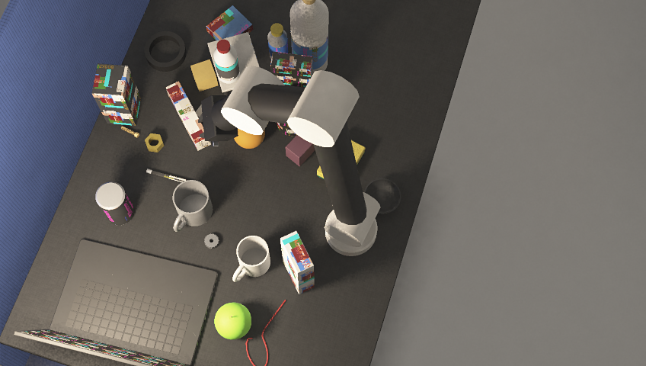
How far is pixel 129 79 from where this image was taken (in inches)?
85.55

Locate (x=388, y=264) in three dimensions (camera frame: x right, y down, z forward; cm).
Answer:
(15.2, 18.7, 215.9)

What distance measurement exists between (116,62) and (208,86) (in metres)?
0.655

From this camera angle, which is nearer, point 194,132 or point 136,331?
point 136,331

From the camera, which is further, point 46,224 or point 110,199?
point 46,224

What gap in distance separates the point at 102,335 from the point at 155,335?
11.8cm

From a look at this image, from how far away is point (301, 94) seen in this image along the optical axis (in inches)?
64.53

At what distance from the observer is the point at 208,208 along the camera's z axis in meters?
2.144

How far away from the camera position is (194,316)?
210.2 centimetres

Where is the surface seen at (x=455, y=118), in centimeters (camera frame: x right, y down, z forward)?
(44.7, -21.6, 315.1)

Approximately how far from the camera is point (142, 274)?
2134mm

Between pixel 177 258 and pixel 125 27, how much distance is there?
3.162 feet

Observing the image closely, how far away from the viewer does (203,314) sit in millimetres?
2103

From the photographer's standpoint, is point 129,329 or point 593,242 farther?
point 593,242

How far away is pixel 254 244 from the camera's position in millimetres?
2139

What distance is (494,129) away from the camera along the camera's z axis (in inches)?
123.56

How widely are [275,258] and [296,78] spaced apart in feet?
1.379

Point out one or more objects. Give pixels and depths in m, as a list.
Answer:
- mug (191,204): 2.202 m
